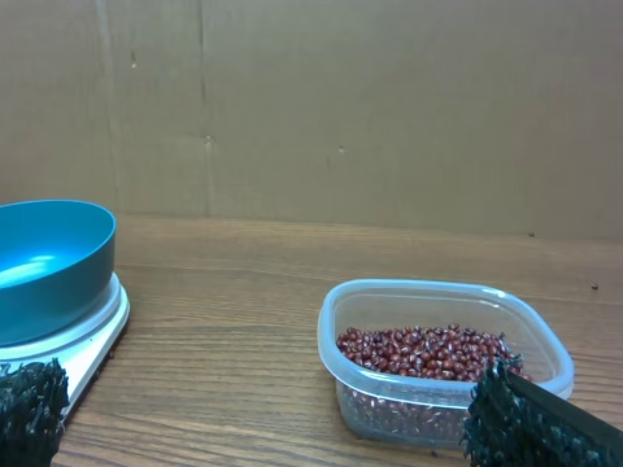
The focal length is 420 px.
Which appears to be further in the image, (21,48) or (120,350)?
(21,48)

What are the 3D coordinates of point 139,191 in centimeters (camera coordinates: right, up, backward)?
(-26.5, 6.5, -62.9)

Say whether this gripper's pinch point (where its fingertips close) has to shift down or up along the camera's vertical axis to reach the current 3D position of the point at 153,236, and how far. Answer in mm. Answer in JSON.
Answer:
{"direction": "up", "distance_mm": 30}

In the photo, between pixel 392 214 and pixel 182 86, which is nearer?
pixel 182 86

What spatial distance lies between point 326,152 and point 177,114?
217 millimetres

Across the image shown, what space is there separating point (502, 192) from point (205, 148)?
42.2cm

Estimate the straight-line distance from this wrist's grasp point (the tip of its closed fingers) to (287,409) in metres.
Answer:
0.245

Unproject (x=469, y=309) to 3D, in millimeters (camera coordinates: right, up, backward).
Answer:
(125, -61, -350)

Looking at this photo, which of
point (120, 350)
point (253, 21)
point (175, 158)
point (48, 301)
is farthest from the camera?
point (175, 158)

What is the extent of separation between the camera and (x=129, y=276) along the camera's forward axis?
472 millimetres

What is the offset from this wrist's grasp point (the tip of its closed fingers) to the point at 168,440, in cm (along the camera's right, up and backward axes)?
(-9.1, -11.0, -19.2)

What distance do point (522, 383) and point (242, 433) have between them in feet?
0.841

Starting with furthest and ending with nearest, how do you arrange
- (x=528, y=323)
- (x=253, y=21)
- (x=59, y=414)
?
(x=253, y=21)
(x=528, y=323)
(x=59, y=414)

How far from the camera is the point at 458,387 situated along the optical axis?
0.251 metres

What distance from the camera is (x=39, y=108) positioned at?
582 millimetres

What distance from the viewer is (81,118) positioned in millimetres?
586

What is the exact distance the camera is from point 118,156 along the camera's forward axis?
1.994 feet

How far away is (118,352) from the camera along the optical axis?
0.360m

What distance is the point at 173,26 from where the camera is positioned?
533mm

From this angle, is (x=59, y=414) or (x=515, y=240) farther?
(x=515, y=240)

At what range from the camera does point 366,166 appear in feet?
1.971

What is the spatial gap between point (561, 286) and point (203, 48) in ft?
1.720

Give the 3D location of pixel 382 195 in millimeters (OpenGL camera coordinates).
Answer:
(100, 55, -617)

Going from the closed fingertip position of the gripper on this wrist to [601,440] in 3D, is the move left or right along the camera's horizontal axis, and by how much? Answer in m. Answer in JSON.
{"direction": "right", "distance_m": 0.052}

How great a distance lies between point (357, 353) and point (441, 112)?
1.223ft

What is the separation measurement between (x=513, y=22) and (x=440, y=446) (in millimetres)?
482

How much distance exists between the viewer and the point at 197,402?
0.318m
